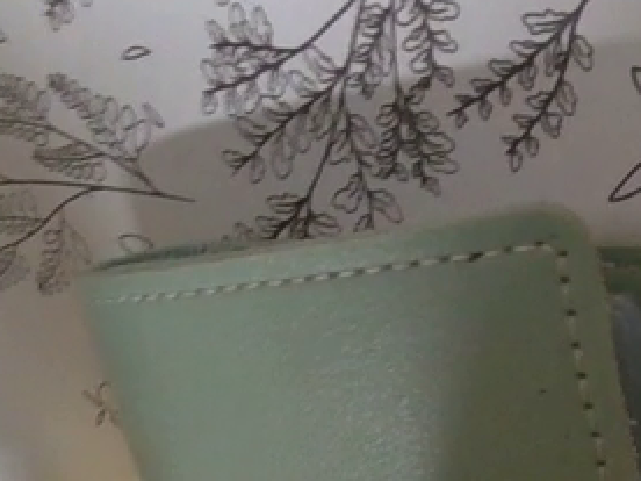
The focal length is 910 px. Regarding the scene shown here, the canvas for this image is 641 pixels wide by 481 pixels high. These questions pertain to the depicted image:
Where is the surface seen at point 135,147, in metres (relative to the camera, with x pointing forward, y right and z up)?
(0.131, -0.025, 0.012)

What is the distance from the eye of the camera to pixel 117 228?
13.9 centimetres

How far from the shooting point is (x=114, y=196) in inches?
5.39

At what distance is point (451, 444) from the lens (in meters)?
0.09

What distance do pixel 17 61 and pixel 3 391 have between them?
0.06 m

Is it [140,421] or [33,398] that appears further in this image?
[33,398]

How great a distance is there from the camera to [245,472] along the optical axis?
10.5cm

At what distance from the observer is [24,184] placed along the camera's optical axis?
0.488 ft

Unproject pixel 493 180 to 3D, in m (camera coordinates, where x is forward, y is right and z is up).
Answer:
(0.099, 0.019, 0.007)

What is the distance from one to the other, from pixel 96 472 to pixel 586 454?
107mm

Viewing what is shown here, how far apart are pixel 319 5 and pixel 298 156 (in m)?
0.02

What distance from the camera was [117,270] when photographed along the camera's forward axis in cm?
11.1

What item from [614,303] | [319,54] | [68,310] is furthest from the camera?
[68,310]

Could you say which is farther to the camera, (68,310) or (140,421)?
(68,310)

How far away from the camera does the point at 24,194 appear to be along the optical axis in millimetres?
149

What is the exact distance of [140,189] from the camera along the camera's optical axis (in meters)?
0.13

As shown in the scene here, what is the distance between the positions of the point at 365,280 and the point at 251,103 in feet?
0.12

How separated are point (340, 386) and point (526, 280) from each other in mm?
24

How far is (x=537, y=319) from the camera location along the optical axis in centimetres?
7.8

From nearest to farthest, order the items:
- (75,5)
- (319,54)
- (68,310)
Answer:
1. (319,54)
2. (75,5)
3. (68,310)

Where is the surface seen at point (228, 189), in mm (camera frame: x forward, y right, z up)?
(123, -12, 6)

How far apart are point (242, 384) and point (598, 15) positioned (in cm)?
5.3
